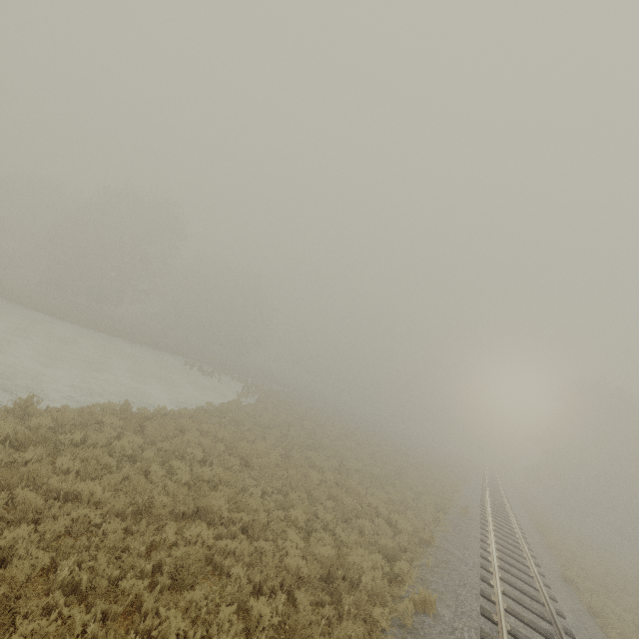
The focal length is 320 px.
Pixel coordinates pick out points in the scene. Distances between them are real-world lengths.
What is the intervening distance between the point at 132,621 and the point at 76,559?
1442 millimetres

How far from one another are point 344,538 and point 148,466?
6.31 m

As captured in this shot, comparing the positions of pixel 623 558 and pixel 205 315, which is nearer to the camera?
pixel 623 558

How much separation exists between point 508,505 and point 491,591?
20.4m

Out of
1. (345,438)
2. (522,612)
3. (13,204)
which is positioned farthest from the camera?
(13,204)

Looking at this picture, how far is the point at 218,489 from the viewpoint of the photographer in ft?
32.5

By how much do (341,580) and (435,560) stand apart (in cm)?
505

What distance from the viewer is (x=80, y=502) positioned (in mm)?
6926

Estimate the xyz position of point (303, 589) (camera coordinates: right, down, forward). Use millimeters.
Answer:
(-361, 5924, 7008)

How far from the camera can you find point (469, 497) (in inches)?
967

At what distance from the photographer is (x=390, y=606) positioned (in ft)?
24.4

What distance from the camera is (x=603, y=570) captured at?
760 inches

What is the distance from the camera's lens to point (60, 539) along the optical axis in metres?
5.98

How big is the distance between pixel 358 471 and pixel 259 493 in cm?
1046

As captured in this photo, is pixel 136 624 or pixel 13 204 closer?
pixel 136 624

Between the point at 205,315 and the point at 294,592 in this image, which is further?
the point at 205,315

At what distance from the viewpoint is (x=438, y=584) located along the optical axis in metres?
9.21

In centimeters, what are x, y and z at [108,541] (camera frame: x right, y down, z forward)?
(-378, 398, 573)

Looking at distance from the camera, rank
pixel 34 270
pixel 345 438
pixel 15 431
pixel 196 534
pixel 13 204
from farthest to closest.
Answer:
1. pixel 34 270
2. pixel 13 204
3. pixel 345 438
4. pixel 15 431
5. pixel 196 534

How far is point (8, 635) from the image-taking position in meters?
3.69

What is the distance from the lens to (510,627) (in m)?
8.10
